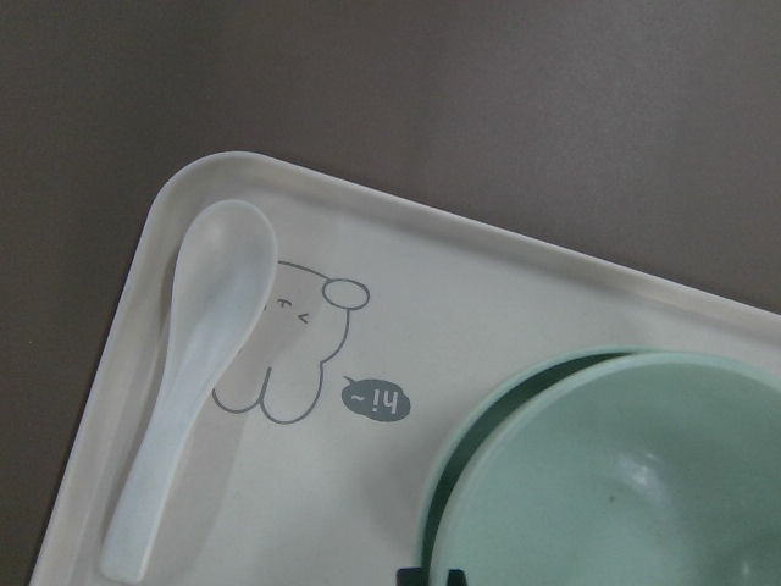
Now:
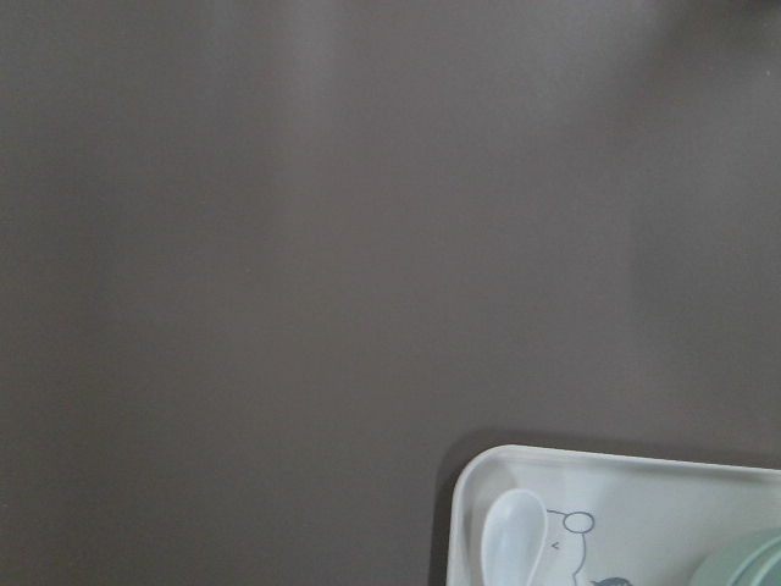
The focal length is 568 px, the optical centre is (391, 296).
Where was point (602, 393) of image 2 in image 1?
[420, 129]
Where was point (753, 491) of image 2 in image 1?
[618, 309]
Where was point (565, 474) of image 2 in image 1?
[339, 223]
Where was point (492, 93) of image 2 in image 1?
out of view
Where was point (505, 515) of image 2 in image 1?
[214, 240]
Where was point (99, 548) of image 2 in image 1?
out of view
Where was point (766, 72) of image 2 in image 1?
out of view
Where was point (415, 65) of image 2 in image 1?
out of view
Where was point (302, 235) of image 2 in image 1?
out of view
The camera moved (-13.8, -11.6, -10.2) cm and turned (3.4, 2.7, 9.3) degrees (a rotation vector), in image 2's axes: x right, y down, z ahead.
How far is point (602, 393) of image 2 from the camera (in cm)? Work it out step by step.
Match in image 1: (420, 129)
Lens distortion: small
Without the rotation = (420, 129) rotated by (-3.4, -2.7, -9.3) degrees = (369, 165)
Parallax in x = 369 − 602 = -233 px
Pixels from centre = 369 − 391 = -22 px
Depth = (focal length × move right − pixels from centre × move ahead) ÷ parallax = (568 × (-13.8) − (-22) × (-10.2)) ÷ (-233) = (-7838.4 − 224.4) ÷ (-233) = -8062.8 ÷ (-233) = 34.6 cm
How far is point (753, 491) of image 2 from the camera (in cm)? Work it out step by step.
Match in image 1: (618, 309)
Lens distortion: small
Without the rotation = (618, 309) rotated by (-3.4, -2.7, -9.3) degrees = (590, 308)
Parallax in y = 308 − 491 = -183 px
Pixels from centre = 308 − 296 = 12 px
Depth = (focal length × move down − pixels from centre × move ahead) ÷ parallax = (568 × (-11.6) − 12 × (-10.2)) ÷ (-183) = (-6588.8 − (-122.4)) ÷ (-183) = -6466.4 ÷ (-183) = 35.3 cm
